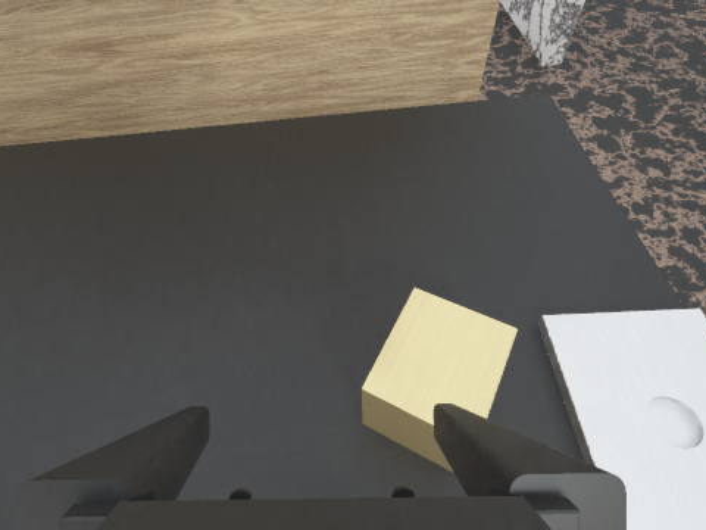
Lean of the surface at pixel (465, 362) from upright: 90 deg
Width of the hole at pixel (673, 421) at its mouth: 2.8 cm
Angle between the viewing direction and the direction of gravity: 36 deg
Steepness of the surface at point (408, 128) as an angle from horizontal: 0 deg
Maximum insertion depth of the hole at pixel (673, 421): 0.4 cm
